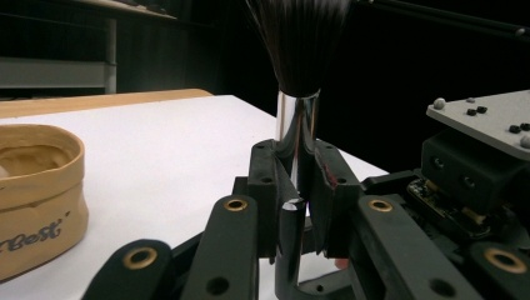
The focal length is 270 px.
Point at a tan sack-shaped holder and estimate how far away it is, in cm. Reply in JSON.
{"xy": [43, 204], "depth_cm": 16.3}
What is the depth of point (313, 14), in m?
0.066
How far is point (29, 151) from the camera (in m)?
0.197
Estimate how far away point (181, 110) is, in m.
0.486
